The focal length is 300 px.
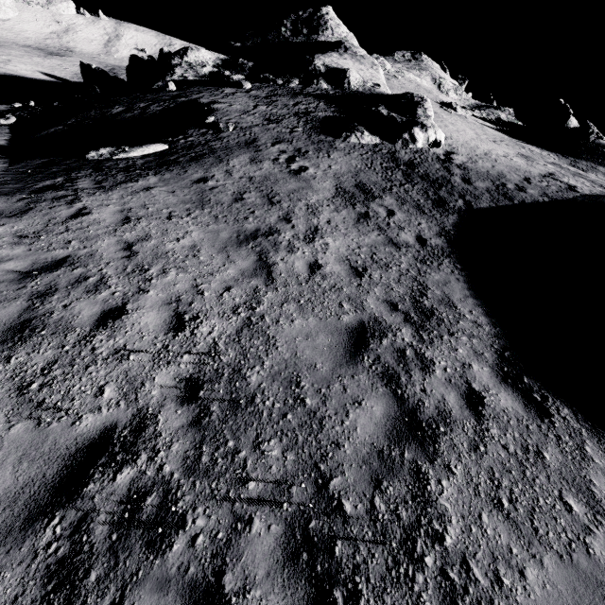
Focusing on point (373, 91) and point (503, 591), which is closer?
point (503, 591)

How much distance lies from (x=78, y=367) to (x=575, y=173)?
32.1m

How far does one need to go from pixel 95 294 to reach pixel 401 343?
540cm

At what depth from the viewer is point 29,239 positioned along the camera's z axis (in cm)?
621

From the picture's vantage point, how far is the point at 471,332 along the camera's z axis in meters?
5.91

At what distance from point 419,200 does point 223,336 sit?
33.0ft

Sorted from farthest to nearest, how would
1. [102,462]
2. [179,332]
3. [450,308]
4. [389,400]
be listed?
1. [450,308]
2. [179,332]
3. [389,400]
4. [102,462]

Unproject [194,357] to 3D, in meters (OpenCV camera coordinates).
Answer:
(-1.64, 0.84, 4.58)

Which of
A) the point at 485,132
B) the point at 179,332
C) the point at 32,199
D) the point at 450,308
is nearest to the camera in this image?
the point at 179,332

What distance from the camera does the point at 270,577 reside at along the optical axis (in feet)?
9.07

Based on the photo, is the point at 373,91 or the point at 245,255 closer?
the point at 245,255

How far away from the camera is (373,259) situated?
25.7ft

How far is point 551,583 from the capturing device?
292cm

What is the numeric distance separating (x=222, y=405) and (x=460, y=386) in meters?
3.63

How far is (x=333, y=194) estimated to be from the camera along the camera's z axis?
1102 cm

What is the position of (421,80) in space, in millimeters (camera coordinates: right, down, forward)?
(17256, -32244, 44000)

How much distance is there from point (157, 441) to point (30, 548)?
1.26 metres

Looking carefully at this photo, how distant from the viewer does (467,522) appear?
127 inches

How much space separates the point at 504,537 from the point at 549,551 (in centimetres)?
46

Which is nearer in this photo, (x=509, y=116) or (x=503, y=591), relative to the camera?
(x=503, y=591)

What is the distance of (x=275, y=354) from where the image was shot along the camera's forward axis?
189 inches

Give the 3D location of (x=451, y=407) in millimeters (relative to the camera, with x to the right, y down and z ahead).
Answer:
(2163, 1531, 4395)

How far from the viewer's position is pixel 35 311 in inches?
186
